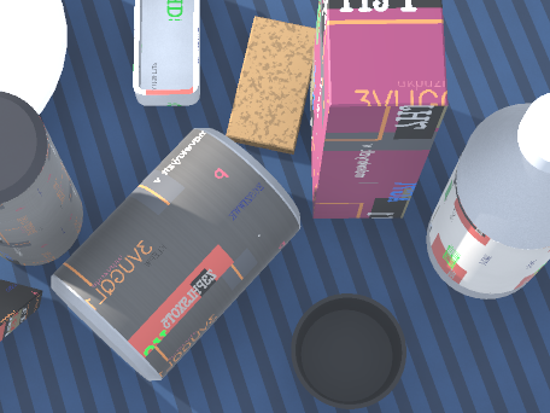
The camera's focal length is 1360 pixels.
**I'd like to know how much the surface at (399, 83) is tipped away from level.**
0°

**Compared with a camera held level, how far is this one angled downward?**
76°

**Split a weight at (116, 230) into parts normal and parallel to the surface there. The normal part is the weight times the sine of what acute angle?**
49°

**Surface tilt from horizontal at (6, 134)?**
0°

